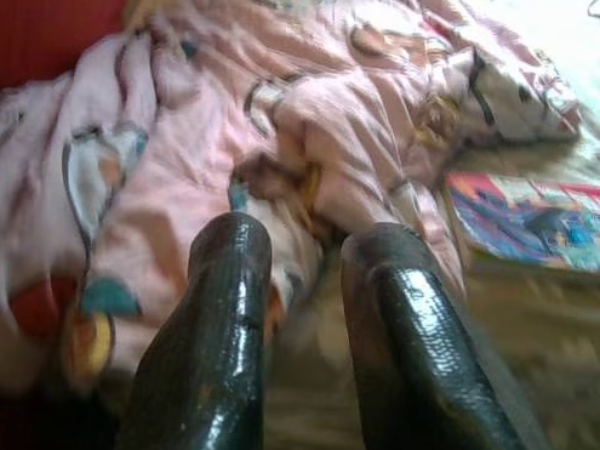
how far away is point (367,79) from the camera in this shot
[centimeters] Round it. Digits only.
56
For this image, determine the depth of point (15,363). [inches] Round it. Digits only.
15
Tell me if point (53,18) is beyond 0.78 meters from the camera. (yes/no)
no
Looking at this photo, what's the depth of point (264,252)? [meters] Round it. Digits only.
0.10
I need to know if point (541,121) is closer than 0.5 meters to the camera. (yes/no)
no
